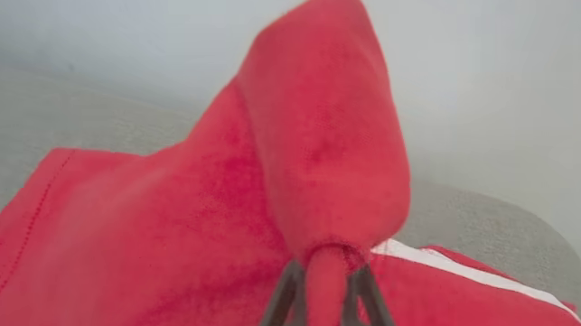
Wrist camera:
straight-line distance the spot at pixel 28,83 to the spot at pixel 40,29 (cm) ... 15.0
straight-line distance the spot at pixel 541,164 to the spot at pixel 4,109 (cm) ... 46.1
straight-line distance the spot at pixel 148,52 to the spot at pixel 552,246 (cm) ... 39.6
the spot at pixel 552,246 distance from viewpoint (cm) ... 31.8
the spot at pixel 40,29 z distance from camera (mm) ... 462
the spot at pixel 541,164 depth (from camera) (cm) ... 44.0
